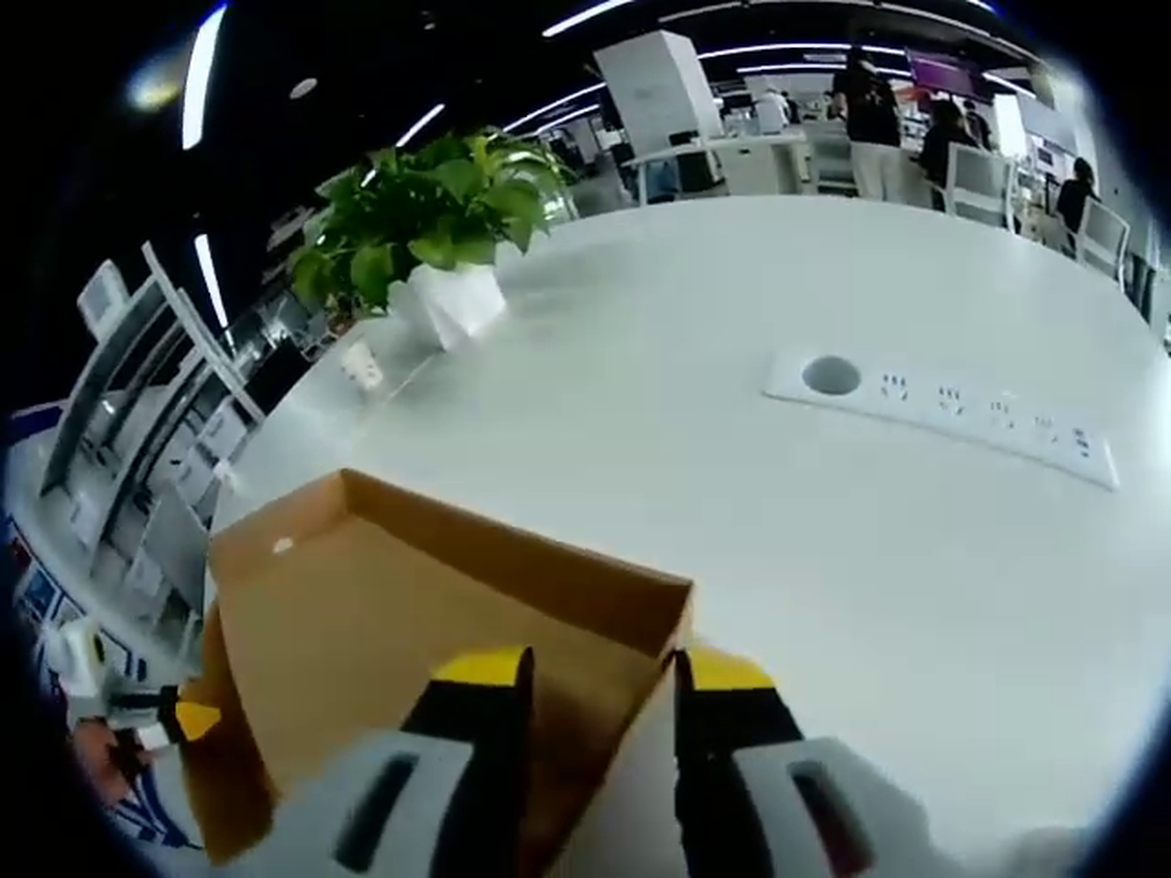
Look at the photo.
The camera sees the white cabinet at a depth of 1923 millimetres.
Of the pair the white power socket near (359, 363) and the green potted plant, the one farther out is the white power socket.
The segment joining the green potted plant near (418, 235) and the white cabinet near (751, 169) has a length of 2731 millimetres.
